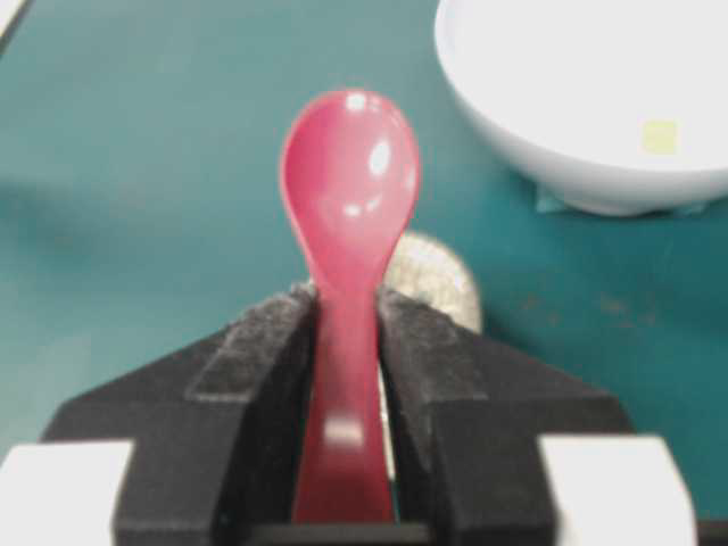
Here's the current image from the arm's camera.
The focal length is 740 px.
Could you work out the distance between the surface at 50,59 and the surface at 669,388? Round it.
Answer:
Roughly 0.36 m.
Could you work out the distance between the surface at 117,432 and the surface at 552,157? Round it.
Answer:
Roughly 0.19 m.
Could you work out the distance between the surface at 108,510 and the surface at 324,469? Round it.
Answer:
Roughly 0.08 m.
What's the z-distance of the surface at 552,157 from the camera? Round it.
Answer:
Roughly 0.24 m.
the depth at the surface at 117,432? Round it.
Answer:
Roughly 0.08 m.
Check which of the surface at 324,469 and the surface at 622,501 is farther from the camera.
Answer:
The surface at 324,469.
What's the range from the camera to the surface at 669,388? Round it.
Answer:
Roughly 0.26 m.
